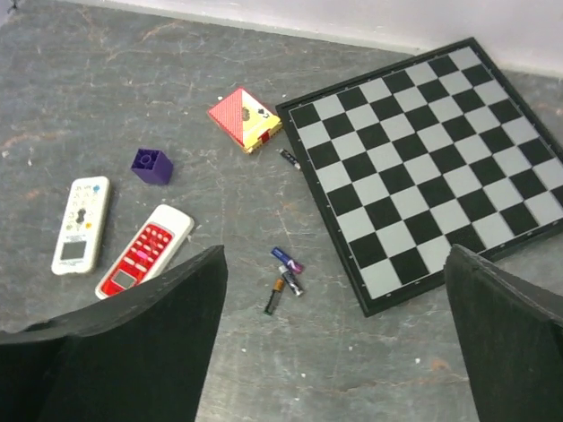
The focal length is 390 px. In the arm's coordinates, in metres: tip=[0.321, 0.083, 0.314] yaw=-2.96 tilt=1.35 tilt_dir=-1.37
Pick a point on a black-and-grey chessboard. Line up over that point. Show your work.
Black-and-grey chessboard: at (437, 164)
Spot straight below the gripper: (355, 349)
Error right in the picture ≈ 0.107 m
Error up in the picture ≈ 0.218 m
Picture right, in the arm's axes = (cos(yaw), sin(yaw)) = (cos(-2.96), sin(-2.96)) = (-0.984, -0.181)
Picture up, in the arm's axes = (-sin(yaw), cos(yaw)) = (0.181, -0.984)
Move = error right × picture right + error up × picture up = 0.107 × (-0.984, -0.181) + 0.218 × (0.181, -0.984) = (-0.066, -0.234) m
Goal = tip + move = (0.321, 0.083) + (-0.066, -0.234) = (0.255, -0.151) m
Distance to move = √((-0.066)² + (-0.234)²) = 0.243 m
Lined up already (within 0.02 m)? 0.243 ≥ 0.02, so no
